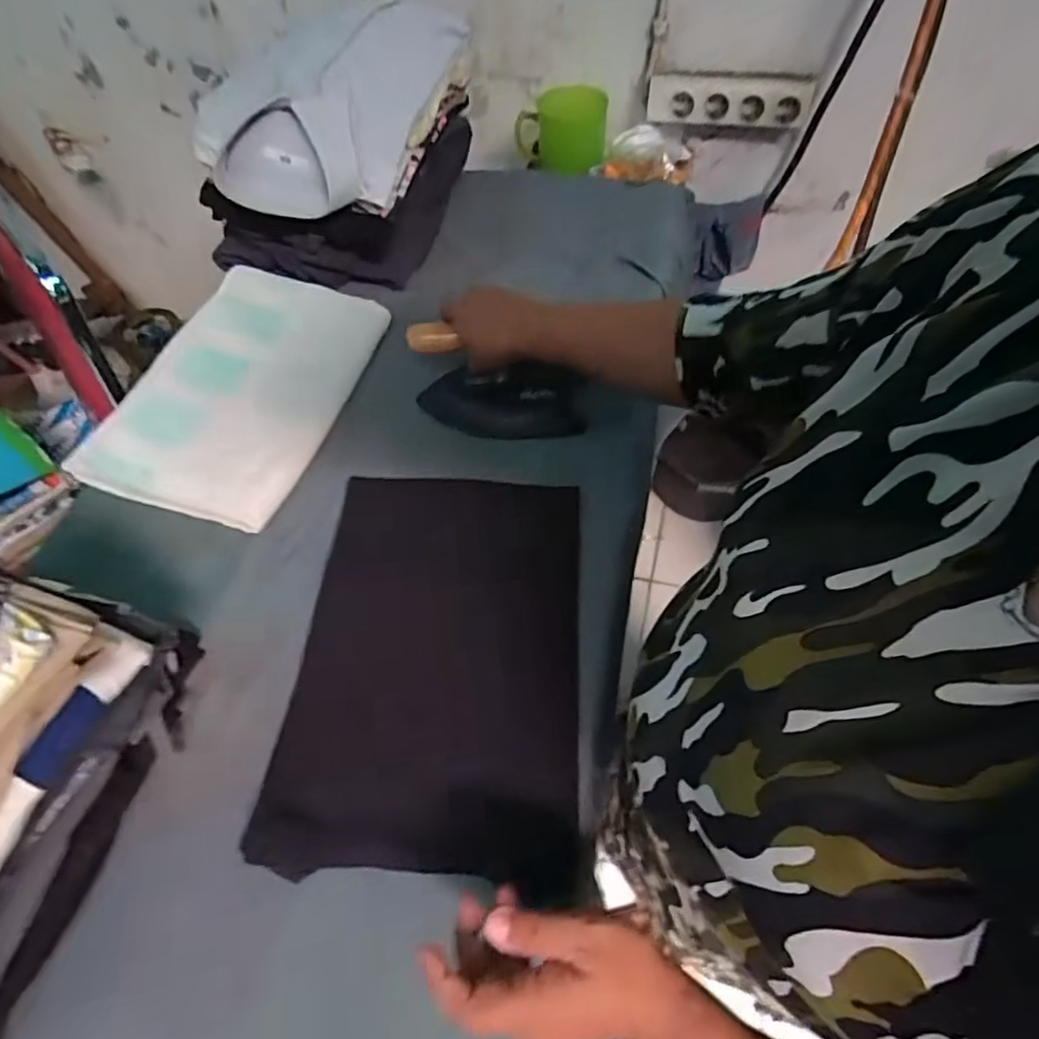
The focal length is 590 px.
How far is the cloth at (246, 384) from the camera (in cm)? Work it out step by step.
Endpoints: (320, 286), (149, 506)
Actual size ≈ 32.3 cm
Size in the image = √((320 − 149)² + (506 − 286)²) = 279 px
Distance from the camera = focal length × actual size ÷ size in the image = 590 × 32.3 ÷ 279 = 68.3 cm
